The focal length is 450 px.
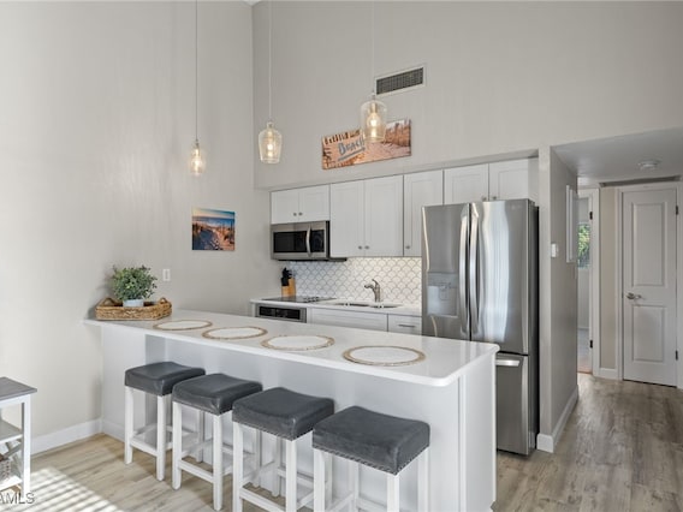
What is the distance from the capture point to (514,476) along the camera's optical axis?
278 cm

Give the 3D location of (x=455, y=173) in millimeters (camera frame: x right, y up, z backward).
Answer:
(942, 684, -3736)

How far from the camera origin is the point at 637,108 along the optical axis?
9.07 feet

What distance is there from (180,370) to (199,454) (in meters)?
0.60

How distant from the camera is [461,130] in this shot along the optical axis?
3437mm

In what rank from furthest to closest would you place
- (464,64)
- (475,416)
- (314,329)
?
(464,64) > (314,329) > (475,416)

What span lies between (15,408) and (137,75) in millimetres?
2650

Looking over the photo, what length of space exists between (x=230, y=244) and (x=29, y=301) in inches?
71.8

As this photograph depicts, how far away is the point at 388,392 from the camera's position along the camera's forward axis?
2144 millimetres

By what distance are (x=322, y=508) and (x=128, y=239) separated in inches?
103

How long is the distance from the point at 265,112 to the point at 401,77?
5.20 feet

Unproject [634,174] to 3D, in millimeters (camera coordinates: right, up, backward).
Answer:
(2741, 760, -4237)

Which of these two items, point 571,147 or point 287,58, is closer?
point 571,147

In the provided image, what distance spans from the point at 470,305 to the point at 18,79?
346 cm

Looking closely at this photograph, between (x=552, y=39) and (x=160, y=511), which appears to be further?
(x=552, y=39)

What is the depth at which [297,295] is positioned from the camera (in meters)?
5.19

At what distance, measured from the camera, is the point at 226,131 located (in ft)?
14.6

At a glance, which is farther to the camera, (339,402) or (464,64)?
(464,64)

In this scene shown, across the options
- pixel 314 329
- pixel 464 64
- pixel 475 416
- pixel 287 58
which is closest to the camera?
pixel 475 416

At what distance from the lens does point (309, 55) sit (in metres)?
4.37

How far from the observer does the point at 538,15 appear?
10.1ft

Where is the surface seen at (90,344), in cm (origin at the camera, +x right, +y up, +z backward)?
(-189, -67, -336)

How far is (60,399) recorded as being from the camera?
319 cm
